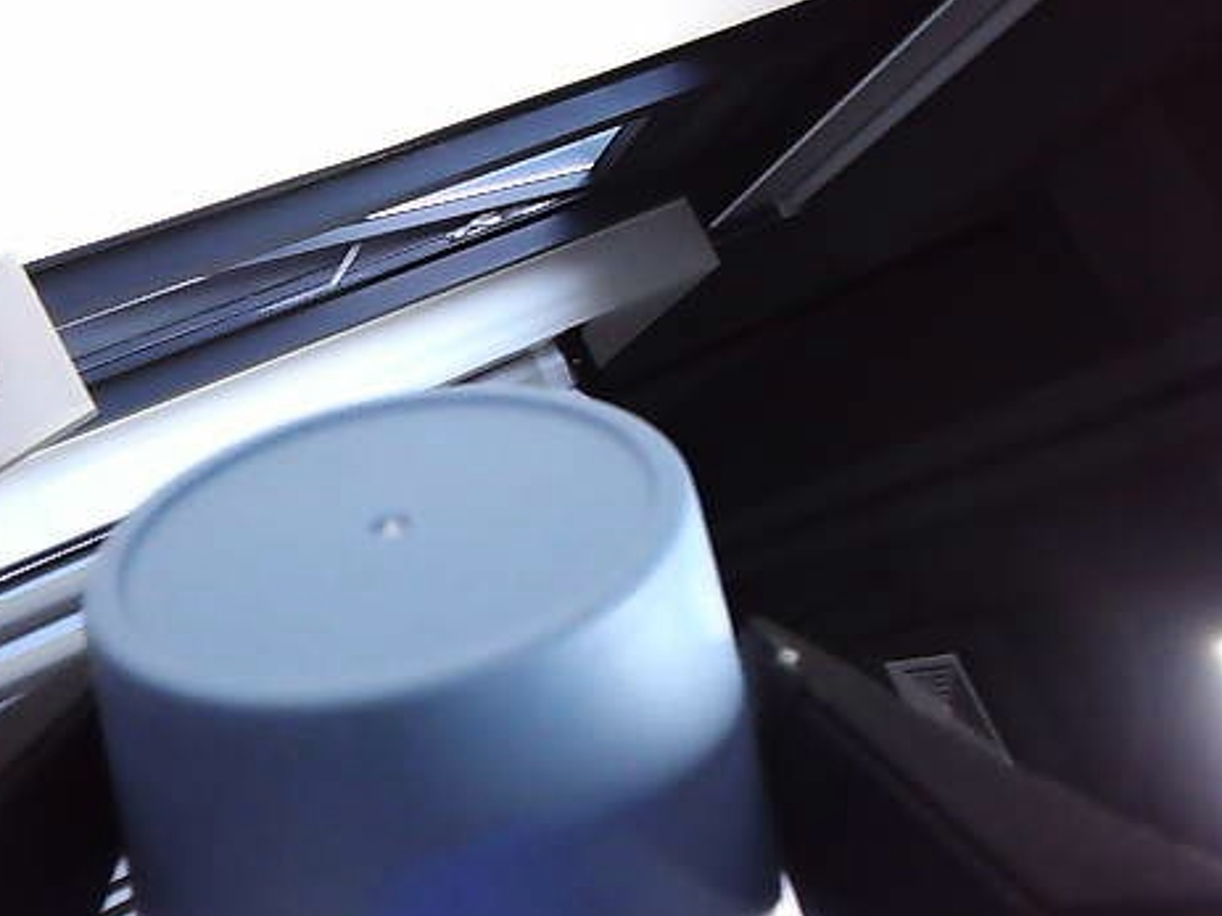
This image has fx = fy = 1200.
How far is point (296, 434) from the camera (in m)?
0.123
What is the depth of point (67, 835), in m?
0.109
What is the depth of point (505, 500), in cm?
10.7
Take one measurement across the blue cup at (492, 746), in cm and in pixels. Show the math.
True size ≈ 5.5 cm
Endpoints: (123, 813), (752, 700)
Size in pixels = √((752 − 123)² + (813 − 700)²) = 639 px
